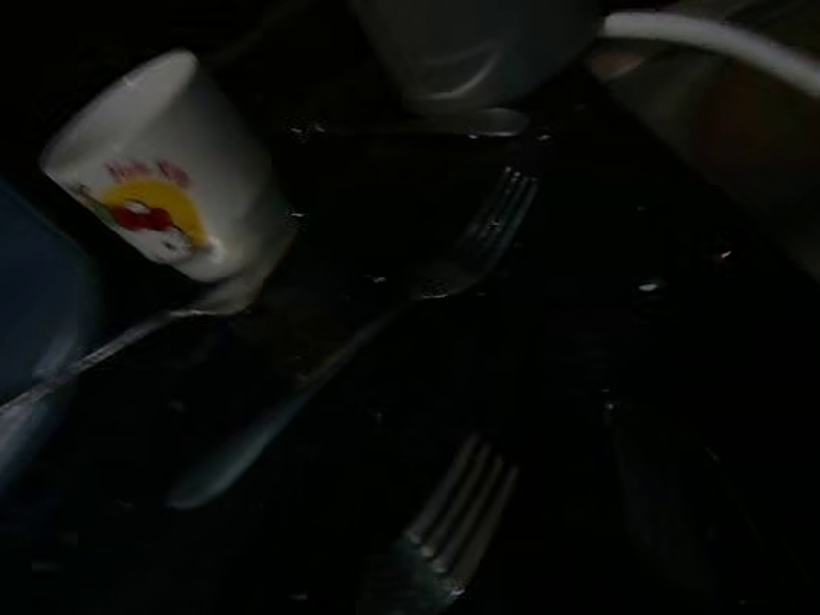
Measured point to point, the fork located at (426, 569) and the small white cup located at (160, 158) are eight inches apart.
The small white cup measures three inches across.
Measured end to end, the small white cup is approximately four inches.
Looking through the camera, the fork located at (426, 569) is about six inches away.
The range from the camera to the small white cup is ten inches.
